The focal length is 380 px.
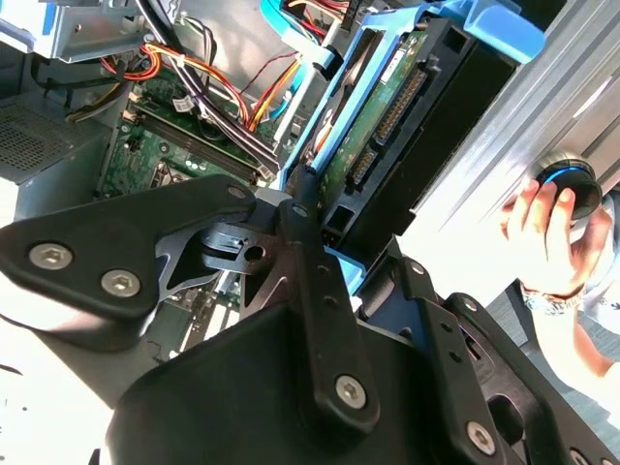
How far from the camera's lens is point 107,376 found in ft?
0.205

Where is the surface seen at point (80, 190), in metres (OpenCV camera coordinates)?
(-0.248, -0.044, 0.414)

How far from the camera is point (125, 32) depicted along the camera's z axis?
0.317 m

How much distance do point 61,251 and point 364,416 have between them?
0.197 ft

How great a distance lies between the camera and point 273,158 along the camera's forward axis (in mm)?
342

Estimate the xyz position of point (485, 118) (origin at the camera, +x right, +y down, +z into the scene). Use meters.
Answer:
(0.188, -0.119, 0.404)

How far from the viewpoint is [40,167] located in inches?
12.38

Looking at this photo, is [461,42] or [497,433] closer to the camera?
[497,433]

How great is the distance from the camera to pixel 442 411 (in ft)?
0.232

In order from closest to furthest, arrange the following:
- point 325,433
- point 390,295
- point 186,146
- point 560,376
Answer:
point 325,433 → point 390,295 → point 186,146 → point 560,376

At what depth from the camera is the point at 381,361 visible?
3.26 inches

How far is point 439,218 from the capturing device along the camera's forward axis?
1.533 feet

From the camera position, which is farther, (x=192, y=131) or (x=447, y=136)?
(x=192, y=131)

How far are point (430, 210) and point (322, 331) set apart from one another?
416 mm

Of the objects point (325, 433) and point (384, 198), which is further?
point (384, 198)

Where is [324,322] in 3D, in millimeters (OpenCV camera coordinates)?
(3, 18, 77)

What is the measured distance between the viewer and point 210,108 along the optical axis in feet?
1.087

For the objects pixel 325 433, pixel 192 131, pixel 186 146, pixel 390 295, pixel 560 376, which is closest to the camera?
pixel 325 433

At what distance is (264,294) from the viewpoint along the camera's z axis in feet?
0.346

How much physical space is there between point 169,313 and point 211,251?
0.382 metres

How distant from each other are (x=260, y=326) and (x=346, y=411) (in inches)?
0.98

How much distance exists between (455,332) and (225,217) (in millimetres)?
66

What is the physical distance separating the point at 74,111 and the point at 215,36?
16.4 cm
